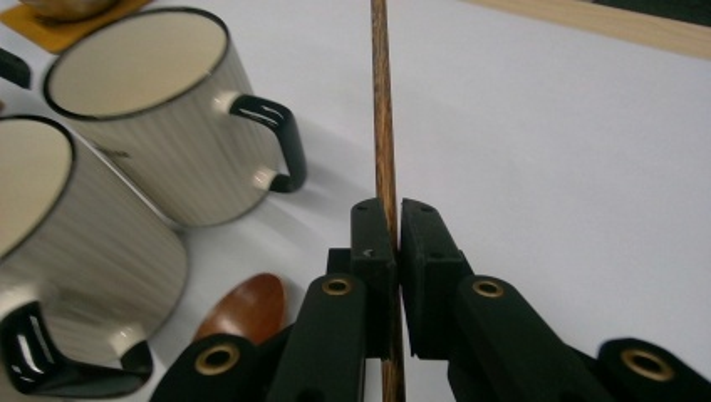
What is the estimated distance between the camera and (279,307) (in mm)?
182

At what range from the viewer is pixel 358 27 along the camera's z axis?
339mm

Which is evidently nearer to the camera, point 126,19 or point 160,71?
point 126,19

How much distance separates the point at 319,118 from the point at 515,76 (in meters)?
0.156

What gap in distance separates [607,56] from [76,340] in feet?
1.257

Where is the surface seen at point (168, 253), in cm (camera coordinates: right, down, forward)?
(-10.0, 2.8, 19.4)

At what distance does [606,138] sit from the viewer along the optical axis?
240 millimetres

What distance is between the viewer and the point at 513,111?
0.262m

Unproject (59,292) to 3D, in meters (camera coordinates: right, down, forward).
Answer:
(-0.109, 0.034, 0.133)

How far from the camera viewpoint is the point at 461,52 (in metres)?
0.304

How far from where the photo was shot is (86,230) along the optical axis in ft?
0.453

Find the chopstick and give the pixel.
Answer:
(383, 126)

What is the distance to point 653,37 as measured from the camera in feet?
1.055

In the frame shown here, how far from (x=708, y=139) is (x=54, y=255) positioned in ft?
1.152

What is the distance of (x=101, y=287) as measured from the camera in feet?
0.490

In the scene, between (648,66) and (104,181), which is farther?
(648,66)

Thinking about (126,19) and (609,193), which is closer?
(126,19)

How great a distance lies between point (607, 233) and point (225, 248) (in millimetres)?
221
